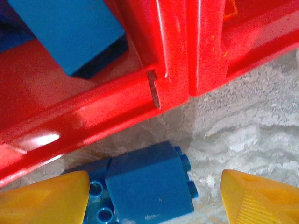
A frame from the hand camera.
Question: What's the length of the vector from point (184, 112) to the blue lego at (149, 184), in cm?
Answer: 5.1

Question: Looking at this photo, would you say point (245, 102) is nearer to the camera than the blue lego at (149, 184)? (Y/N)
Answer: N

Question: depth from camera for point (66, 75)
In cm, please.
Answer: 10.7

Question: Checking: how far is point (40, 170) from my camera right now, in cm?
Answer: 11.6

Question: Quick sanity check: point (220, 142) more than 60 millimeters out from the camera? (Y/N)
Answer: Y

